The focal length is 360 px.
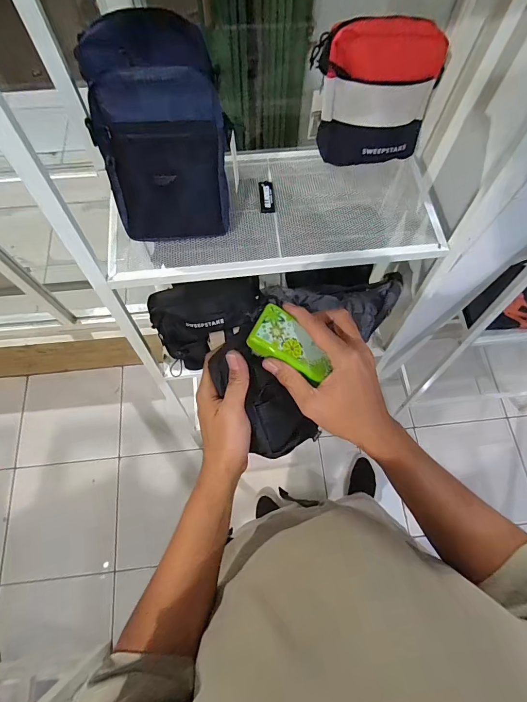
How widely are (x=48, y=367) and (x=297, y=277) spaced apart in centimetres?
117.7

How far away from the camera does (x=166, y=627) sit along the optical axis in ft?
1.09

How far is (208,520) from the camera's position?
0.36 meters

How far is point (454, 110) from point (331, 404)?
24.02 inches

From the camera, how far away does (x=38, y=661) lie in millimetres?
1166

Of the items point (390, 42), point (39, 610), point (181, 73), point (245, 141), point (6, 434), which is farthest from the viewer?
point (6, 434)

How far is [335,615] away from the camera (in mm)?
261

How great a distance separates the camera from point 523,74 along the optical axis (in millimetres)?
480

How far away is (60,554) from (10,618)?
22.9cm

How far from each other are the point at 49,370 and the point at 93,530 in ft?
2.20

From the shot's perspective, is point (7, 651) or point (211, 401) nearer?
point (211, 401)

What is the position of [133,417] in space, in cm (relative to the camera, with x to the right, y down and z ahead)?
(-53.5, 27.7, 147.0)

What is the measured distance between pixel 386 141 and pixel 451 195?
16.7cm

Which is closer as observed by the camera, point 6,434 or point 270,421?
point 270,421

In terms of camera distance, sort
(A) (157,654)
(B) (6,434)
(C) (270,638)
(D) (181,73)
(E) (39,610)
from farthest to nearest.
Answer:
(B) (6,434) → (E) (39,610) → (D) (181,73) → (A) (157,654) → (C) (270,638)

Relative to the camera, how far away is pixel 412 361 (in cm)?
129.7

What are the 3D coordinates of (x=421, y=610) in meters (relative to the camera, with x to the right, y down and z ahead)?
(0.114, 0.186, 0.248)

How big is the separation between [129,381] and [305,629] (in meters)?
1.39

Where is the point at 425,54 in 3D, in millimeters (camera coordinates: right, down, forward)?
(229, -416, 512)

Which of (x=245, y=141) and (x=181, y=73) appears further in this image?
(x=245, y=141)

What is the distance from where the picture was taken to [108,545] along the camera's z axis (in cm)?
132.1

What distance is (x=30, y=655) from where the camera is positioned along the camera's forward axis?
117.0 cm

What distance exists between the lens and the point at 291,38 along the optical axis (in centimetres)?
86.7
